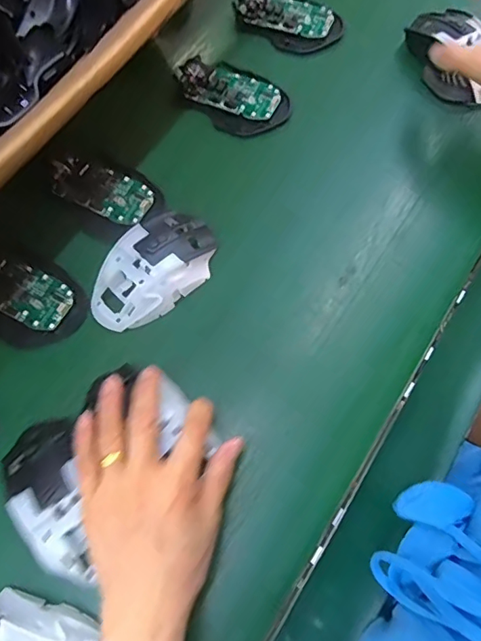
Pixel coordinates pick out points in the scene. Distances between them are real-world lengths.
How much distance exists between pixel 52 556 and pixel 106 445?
0.08m

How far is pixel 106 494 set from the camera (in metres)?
0.31

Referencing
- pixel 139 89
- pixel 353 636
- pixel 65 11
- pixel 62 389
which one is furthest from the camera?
pixel 139 89

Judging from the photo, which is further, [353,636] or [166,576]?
[353,636]

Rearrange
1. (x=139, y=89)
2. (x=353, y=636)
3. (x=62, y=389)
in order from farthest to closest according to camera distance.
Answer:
(x=139, y=89) → (x=62, y=389) → (x=353, y=636)

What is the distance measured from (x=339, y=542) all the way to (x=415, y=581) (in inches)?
3.22

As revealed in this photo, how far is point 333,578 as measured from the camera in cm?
33.7

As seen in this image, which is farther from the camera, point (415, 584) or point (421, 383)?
point (421, 383)

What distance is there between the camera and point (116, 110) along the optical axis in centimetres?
47.4

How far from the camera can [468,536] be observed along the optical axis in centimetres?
27.0

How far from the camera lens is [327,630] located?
12.74 inches

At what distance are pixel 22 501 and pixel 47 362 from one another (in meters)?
0.11

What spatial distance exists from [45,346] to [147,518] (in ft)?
0.58

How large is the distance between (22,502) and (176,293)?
0.18 meters

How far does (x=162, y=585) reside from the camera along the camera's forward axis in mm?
283

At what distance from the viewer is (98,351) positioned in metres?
0.40

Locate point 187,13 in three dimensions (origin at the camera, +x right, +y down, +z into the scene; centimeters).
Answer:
(-6.1, -35.4, 57.1)

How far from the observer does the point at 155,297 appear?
1.286ft

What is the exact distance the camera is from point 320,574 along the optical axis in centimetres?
33.8

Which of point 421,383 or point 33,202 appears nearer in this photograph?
point 421,383

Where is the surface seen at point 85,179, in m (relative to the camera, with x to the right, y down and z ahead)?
(-0.141, -0.128, 0.452)

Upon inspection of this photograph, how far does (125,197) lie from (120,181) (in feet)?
0.06

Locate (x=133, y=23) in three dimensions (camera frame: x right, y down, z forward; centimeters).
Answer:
(-8.5, -23.4, 39.1)
